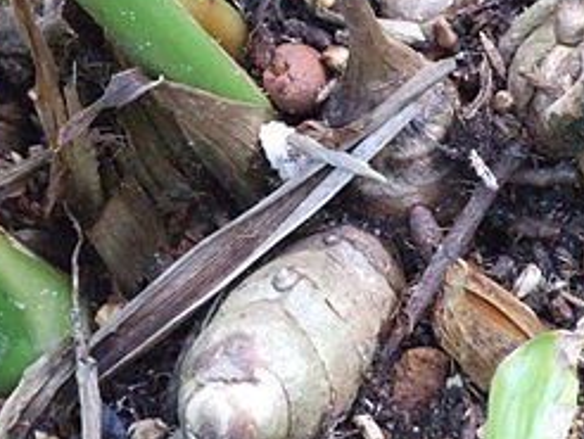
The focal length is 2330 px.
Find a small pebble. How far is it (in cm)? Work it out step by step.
Pixel: (295, 79)
Edge pixels: (295, 43), (295, 117)
Size in pixels = 117 - 43 = 74 px
True size: about 1.3 cm
Distance from the camera = focal length * true size / size in pixels = 2330 * 1.3 / 74 = 40.9 cm
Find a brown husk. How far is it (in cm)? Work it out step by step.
Pixel: (480, 323)
Edge pixels: (456, 264), (497, 368)
Size in pixels = sqrt((497 - 456)^2 + (368 - 264)^2) = 112 px
True size: about 1.9 cm
Distance from the camera = focal length * true size / size in pixels = 2330 * 1.9 / 112 = 39.5 cm
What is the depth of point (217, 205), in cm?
43.2
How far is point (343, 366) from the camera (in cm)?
40.0
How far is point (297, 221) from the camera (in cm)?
41.4
